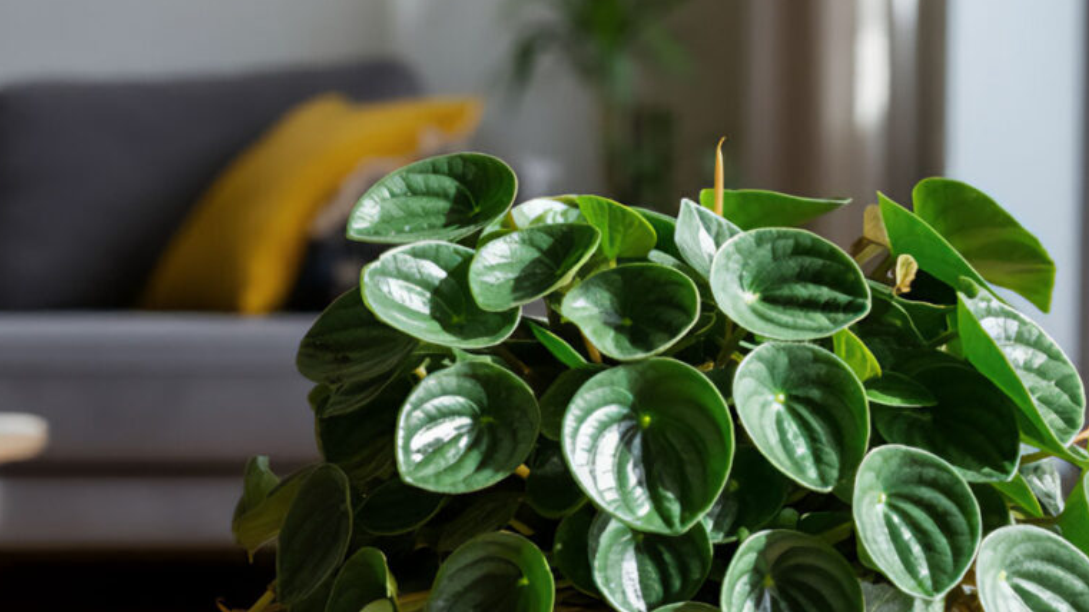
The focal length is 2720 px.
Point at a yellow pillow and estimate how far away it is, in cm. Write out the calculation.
Pixel: (288, 198)
Endpoints: (148, 308), (478, 100)
Apparent size = √((478 - 148)² + (308 - 100)²) = 390 px
Real size ≈ 61.7 cm
Distance from the camera = focal length · real size / apparent size = 2720 · 61.7 / 390 = 430.3 cm
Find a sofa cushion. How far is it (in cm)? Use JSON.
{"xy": [122, 170], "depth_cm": 472.4}
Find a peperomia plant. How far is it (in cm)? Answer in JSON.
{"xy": [706, 505], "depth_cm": 88.6}
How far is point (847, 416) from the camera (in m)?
0.908
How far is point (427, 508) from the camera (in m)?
0.964
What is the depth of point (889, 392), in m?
0.943
